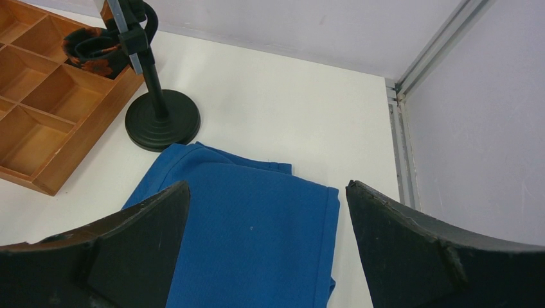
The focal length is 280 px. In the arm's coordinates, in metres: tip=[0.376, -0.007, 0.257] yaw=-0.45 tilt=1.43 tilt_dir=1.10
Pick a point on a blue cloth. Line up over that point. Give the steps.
Blue cloth: pixel (256, 256)
Going straight down, the gripper lands at: (241, 258)
Offset right in the image ≈ 0.017 m
Offset up in the image ≈ 0.002 m
Image right, in the arm's axes = (cos(yaw), sin(yaw)) = (cos(-0.45), sin(-0.45)) = (0.900, -0.435)
Image up, in the arm's axes = (-sin(yaw), cos(yaw)) = (0.435, 0.900)
Move = offset right * image right + offset up * image up = 0.017 * (0.900, -0.435) + 0.002 * (0.435, 0.900) = (0.016, -0.006) m
Target = tip + move = (0.376, -0.007) + (0.016, -0.006) = (0.392, -0.013) m
Distance to move = sqrt(0.016^2 + (-0.006)^2) = 0.017 m
Lined up to begin with (within 0.02 m)? 0.017 < 0.02, so yes
